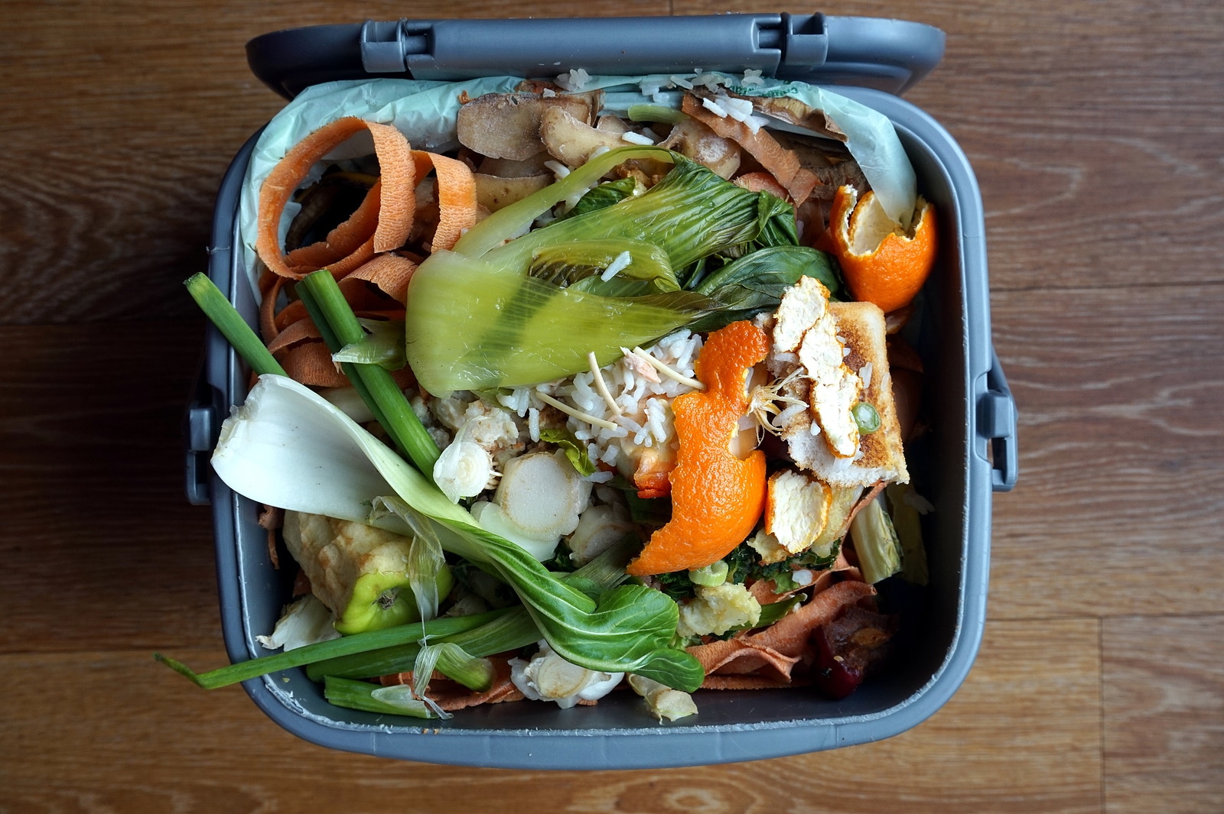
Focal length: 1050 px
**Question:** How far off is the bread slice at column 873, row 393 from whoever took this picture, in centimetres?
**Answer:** Around 33.5 centimetres.

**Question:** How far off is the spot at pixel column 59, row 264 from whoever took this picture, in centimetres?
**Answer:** Around 41.6 centimetres.

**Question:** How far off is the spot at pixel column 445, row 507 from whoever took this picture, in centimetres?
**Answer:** Around 32.9 centimetres.

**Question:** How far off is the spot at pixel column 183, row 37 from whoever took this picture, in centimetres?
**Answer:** Around 41.7 centimetres.

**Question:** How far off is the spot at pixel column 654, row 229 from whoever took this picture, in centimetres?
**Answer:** Around 32.8 centimetres.

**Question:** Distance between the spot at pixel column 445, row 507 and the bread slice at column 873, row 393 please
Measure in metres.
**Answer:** ~0.140 metres

